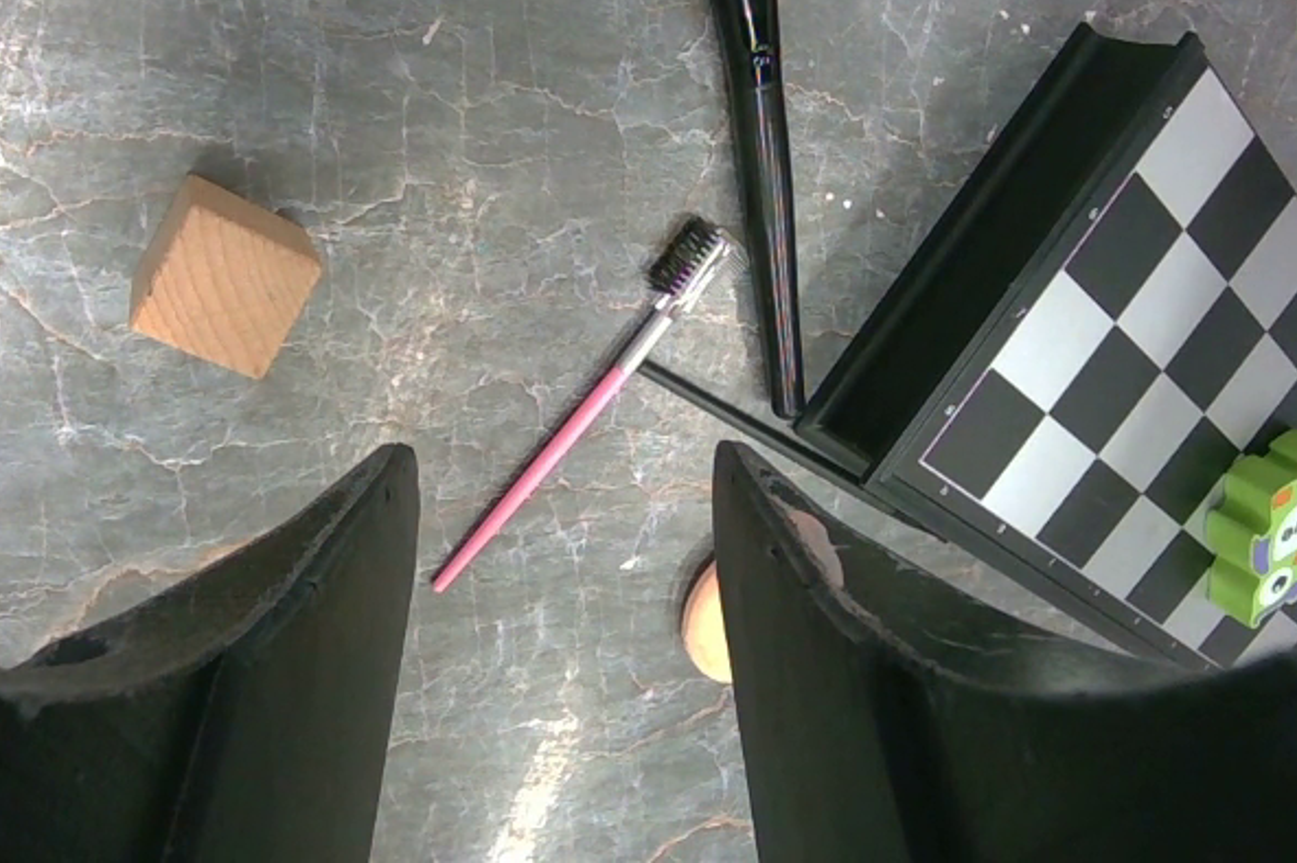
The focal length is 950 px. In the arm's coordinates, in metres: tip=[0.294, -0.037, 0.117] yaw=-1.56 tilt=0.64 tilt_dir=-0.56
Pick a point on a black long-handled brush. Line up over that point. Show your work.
Black long-handled brush: at (752, 119)
Where the gripper would land: (406, 276)
Gap right in the picture ≈ 0.092 m
Gap up in the picture ≈ 0.036 m
Picture right, in the arm's axes = (cos(yaw), sin(yaw)) = (cos(-1.56), sin(-1.56)) = (0.011, -1.000)
Picture up, in the arm's axes = (-sin(yaw), cos(yaw)) = (1.000, 0.011)
Move = gap right × picture right + gap up × picture up = 0.092 × (0.011, -1.000) + 0.036 × (1.000, 0.011) = (0.037, -0.092) m
New position = tip + move = (0.294, -0.037) + (0.037, -0.092) = (0.331, -0.129) m
Distance to move = √(0.037² + (-0.092)²) = 0.099 m
Lined up to begin with (within 0.02 m)? 0.099 ≥ 0.02, so no
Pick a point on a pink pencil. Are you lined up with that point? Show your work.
Pink pencil: at (572, 419)
Where the gripper would land: (406, 276)
Gap right in the picture ≈ 0.045 m
Gap up in the picture ≈ -0.048 m
Picture right, in the arm's axes = (cos(yaw), sin(yaw)) = (cos(-1.56), sin(-1.56)) = (0.011, -1.000)
Picture up, in the arm's axes = (-sin(yaw), cos(yaw)) = (1.000, 0.011)
Move = gap right × picture right + gap up × picture up = 0.045 × (0.011, -1.000) + (-0.048) × (1.000, 0.011) = (-0.048, -0.046) m
New position = tip + move = (0.294, -0.037) + (-0.048, -0.046) = (0.246, -0.083) m
Distance to move = √((-0.048)² + (-0.046)²) = 0.066 m
Lined up (within 0.02 m)? 0.066 ≥ 0.02, so no
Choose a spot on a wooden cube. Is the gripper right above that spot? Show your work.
Wooden cube: at (222, 272)
Where the gripper would land: (406, 276)
Gap right in the picture ≈ -0.044 m
Gap up in the picture ≈ 0.014 m
Picture right, in the arm's axes = (cos(yaw), sin(yaw)) = (cos(-1.56), sin(-1.56)) = (0.011, -1.000)
Picture up, in the arm's axes = (-sin(yaw), cos(yaw)) = (1.000, 0.011)
Move = gap right × picture right + gap up × picture up = -0.044 × (0.011, -1.000) + 0.014 × (1.000, 0.011) = (0.014, 0.044) m
New position = tip + move = (0.294, -0.037) + (0.014, 0.044) = (0.308, 0.007) m
Distance to move = √(0.014² + 0.044²) = 0.046 m
Lined up (within 0.02 m)? 0.046 ≥ 0.02, so no
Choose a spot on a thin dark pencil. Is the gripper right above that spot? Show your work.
Thin dark pencil: at (728, 415)
Where the gripper would land: (406, 276)
Gap right in the picture ≈ 0.099 m
Gap up in the picture ≈ -0.058 m
Picture right, in the arm's axes = (cos(yaw), sin(yaw)) = (cos(-1.56), sin(-1.56)) = (0.011, -1.000)
Picture up, in the arm's axes = (-sin(yaw), cos(yaw)) = (1.000, 0.011)
Move = gap right × picture right + gap up × picture up = 0.099 × (0.011, -1.000) + (-0.058) × (1.000, 0.011) = (-0.057, -0.100) m
New position = tip + move = (0.294, -0.037) + (-0.057, -0.100) = (0.237, -0.137) m
Distance to move = √((-0.057)² + (-0.100)²) = 0.115 m
Lined up (within 0.02 m)? 0.115 ≥ 0.02, so no
